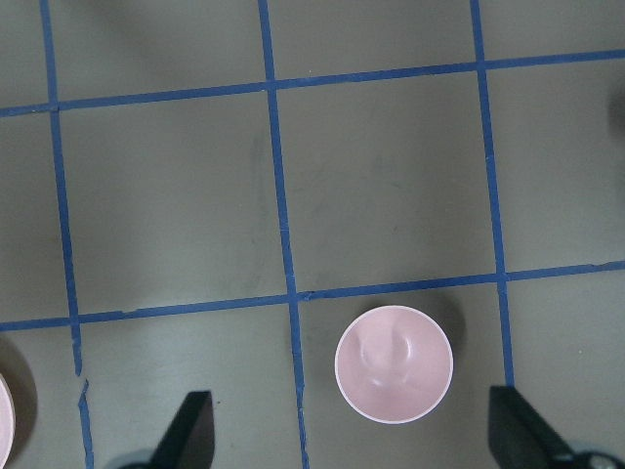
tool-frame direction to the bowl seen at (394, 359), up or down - Down.
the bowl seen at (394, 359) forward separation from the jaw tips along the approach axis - 33.3 cm.
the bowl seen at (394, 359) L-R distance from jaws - Right 7.3 cm.
